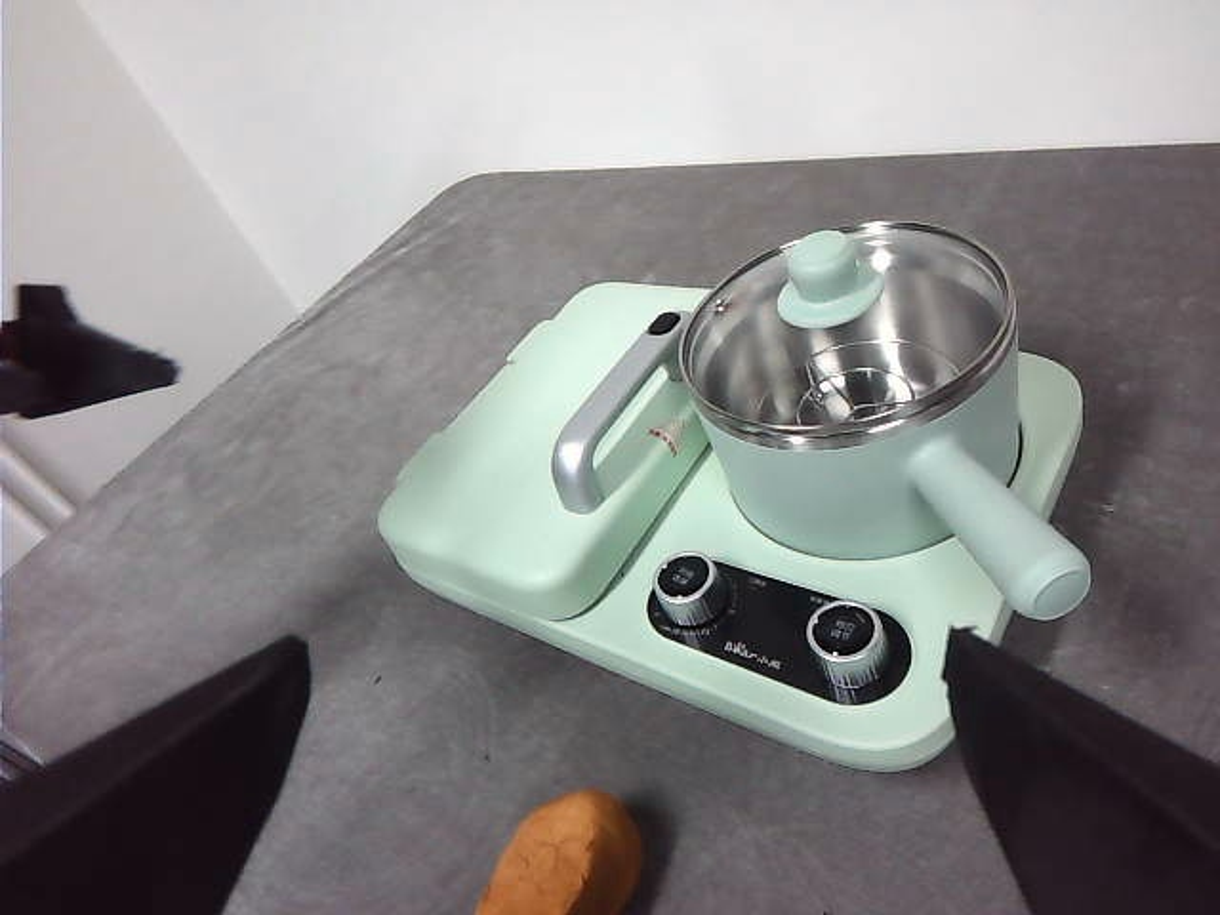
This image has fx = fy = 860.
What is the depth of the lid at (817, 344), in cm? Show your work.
Actual span ≈ 15.2 cm
Opposite edges: (689, 386), (1008, 282)
Span in the image = √((1008 - 689)² + (386 - 282)²) = 336 px
Depth = focal length · actual span / span in the image = 860 · 15.2 / 336 = 38.9 cm
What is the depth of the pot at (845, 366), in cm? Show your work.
Actual span ≈ 17.1 cm
Opposite edges: (813, 554), (890, 223)
Span in the image = √((890 - 813)² + (554 - 223)²) = 340 px
Depth = focal length · actual span / span in the image = 860 · 17.1 / 340 = 43.3 cm
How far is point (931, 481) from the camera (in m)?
0.367
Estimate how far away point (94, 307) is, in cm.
139.9
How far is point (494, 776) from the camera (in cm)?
47.1
